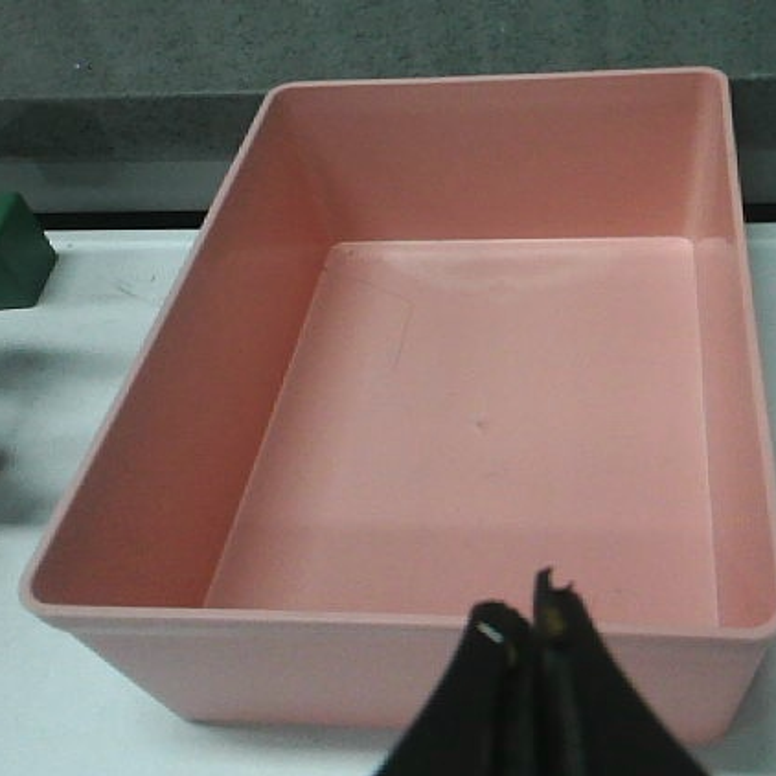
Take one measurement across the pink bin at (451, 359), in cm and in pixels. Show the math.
Physical size ≈ 23.5 cm
Edges: (116, 405), (764, 405)
Apparent size = 764 - 116 = 648 px
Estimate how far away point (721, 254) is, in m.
0.41
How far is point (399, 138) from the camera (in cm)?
49.6
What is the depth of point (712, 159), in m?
0.46
